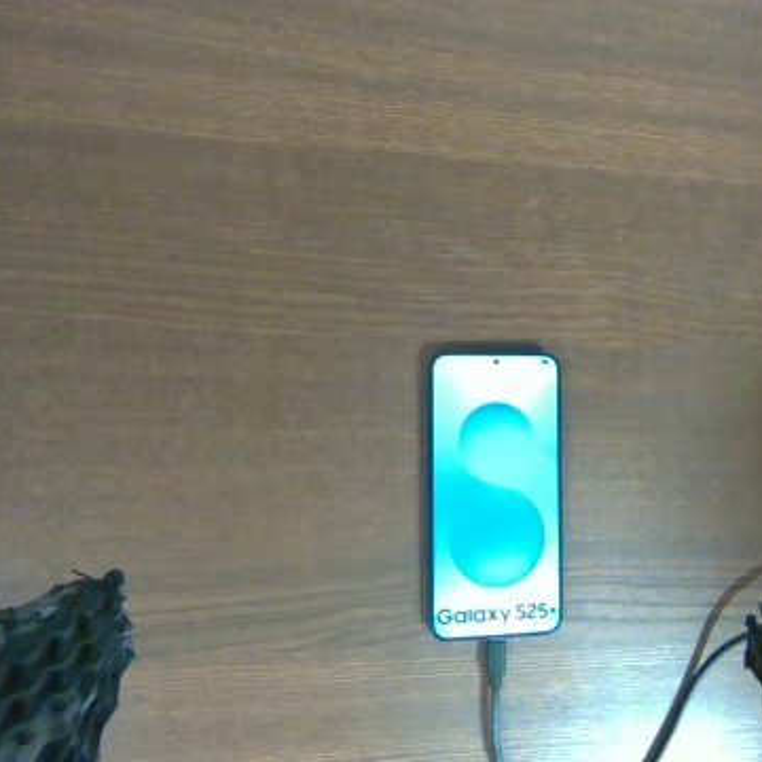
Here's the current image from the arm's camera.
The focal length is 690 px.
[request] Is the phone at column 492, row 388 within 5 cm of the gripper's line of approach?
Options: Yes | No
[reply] No
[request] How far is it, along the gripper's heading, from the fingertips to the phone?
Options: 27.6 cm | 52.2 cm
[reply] 27.6 cm
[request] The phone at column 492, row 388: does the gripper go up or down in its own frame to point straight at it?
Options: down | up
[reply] down
